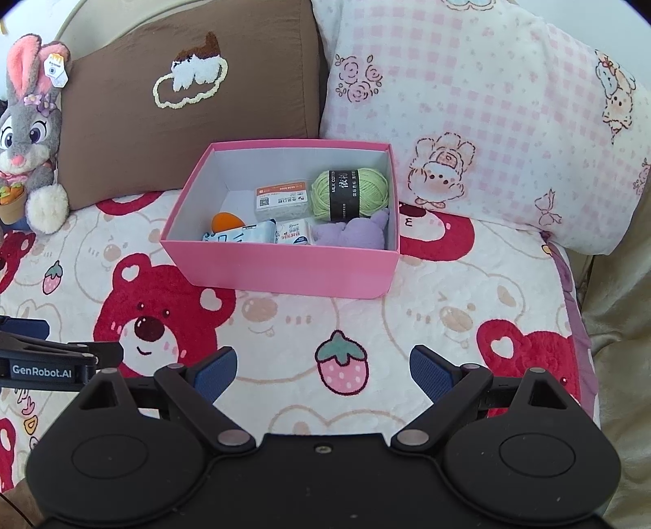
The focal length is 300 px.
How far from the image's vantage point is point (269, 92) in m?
0.38

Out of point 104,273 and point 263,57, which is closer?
point 263,57

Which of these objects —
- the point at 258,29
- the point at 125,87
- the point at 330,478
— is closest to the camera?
the point at 330,478

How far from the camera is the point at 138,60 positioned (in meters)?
0.37

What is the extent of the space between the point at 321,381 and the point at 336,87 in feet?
1.34

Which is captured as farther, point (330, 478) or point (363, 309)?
point (363, 309)

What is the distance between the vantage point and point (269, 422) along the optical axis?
0.32 meters

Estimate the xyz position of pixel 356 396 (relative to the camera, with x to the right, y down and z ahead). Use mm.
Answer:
(40, 133, 334)

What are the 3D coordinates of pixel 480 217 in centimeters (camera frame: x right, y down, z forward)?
(27.5, -11.2, 46.6)

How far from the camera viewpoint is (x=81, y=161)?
0.46 meters

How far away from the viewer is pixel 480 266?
0.42m

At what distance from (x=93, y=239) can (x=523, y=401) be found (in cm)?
67.1

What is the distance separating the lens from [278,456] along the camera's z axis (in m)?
0.05

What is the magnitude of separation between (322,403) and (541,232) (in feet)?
1.63

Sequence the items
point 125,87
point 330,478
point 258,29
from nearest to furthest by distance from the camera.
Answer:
1. point 330,478
2. point 258,29
3. point 125,87

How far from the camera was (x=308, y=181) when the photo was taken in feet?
1.59

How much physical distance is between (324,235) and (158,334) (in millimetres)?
274

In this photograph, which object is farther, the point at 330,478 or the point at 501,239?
the point at 501,239

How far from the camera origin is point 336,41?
0.34m

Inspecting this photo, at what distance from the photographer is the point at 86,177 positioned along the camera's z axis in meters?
0.47

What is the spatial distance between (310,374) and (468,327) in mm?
217

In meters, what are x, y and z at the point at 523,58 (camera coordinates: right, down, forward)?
(0.276, -0.307, 0.259)

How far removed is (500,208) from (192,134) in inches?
20.94
